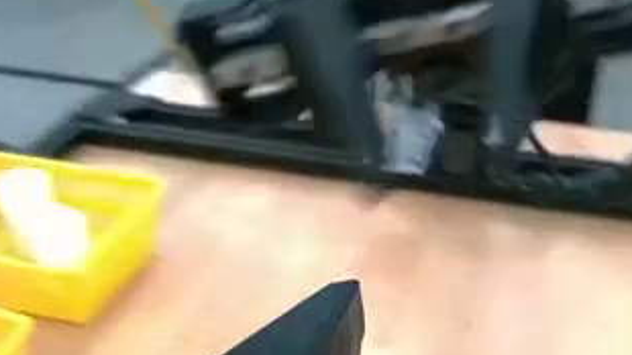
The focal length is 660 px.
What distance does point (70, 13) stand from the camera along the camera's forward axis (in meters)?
3.56

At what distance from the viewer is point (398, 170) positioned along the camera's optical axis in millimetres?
615

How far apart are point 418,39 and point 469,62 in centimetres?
2.2

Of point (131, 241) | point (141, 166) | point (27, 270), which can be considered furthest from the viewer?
point (141, 166)

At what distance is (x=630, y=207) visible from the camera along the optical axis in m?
0.56

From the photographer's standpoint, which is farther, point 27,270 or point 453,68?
point 27,270

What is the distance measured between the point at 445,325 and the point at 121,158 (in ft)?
1.20

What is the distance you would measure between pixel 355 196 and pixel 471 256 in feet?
0.42

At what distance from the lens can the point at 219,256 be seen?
54.9cm

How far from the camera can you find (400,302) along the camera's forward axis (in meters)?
0.49

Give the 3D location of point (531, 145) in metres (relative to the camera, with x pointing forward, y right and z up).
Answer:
(0.662, 0.224, 0.033)

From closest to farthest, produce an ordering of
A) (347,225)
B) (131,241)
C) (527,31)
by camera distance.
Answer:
(527,31)
(131,241)
(347,225)

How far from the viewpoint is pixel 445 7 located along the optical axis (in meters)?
0.23

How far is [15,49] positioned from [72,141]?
8.979 ft

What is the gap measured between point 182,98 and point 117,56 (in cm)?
247.7

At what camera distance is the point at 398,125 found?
0.67 meters

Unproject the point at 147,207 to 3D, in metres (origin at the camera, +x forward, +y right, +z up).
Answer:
(0.517, -0.119, -0.022)

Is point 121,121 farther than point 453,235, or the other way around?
point 121,121

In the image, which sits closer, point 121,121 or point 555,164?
point 555,164

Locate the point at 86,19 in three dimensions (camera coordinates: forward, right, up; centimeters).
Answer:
(347.8, -108.0, 76.6)

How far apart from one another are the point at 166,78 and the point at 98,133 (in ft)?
0.46

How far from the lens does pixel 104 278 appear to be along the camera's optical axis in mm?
489

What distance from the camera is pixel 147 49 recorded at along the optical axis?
10.346ft
